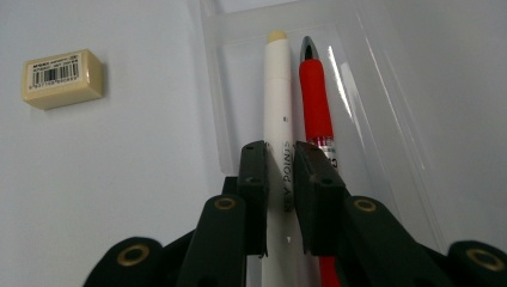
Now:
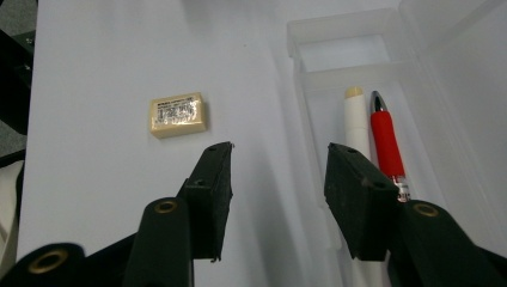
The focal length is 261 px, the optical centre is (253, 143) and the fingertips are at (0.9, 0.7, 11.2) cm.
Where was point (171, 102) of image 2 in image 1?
[50, 62]
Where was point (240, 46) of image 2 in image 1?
out of view
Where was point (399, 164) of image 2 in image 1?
[328, 123]
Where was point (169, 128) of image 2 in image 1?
[48, 95]
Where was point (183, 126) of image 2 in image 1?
[66, 91]
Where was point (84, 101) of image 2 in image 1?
out of view
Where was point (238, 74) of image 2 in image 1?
[144, 27]
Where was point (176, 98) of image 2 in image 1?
[57, 58]
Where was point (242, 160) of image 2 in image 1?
[143, 129]
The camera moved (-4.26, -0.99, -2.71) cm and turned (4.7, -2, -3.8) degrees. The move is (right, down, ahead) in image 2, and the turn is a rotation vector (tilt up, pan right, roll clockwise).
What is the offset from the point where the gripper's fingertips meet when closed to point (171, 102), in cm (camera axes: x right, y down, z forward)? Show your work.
Same point in image 1: (50, 62)
Lens distortion: small
Corrected for the turn = (50, 62) rotated by (-4.7, 2, 3.8) degrees = (73, 74)
Disparity in x = 73 − 171 = -98 px
Pixels from centre = 73 − 253 = -180 px
Depth = (focal length × move right − pixels from centre × move ahead) ÷ disparity = (261 × (-4.26) − (-180) × (-2.71)) ÷ (-98) = (-1111.86 − 487.8) ÷ (-98) = -1599.66 ÷ (-98) = 16.3 cm
Right of the camera = (x − centre x) × depth ÷ focal length = (171 − 253) × 16.3 ÷ 261 = -5.1 cm
Down from the camera = (y − centre y) × depth ÷ focal length = (102 − 143) × 16.3 ÷ 261 = -2.6 cm
Offset = (right, down, depth) − fingertips = (-5.1, -2.6, 16.3) − (0.9, 0.7, 11.2) = (-6.0, -3.3, 5.1) cm
Is that point where the fingertips would close? no
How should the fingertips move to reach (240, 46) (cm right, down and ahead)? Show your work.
Same point in image 1: out of view, so can't triangulate
Depth ≈ 19.1 cm
Right of the camera = (x − centre x) × depth ÷ focal length = (240 − 253) × 19.1 ÷ 261 = -1.0 cm
Down from the camera = (y − centre y) × depth ÷ focal length = (46 − 143) × 19.1 ÷ 261 = -7.1 cm
Offset = (right, down, depth) − fingertips = (-1.0, -7.1, 19.1) − (0.9, 0.7, 11.2) = (-1.9, -7.8, 7.9) cm
Is that point where the fingertips would close? no
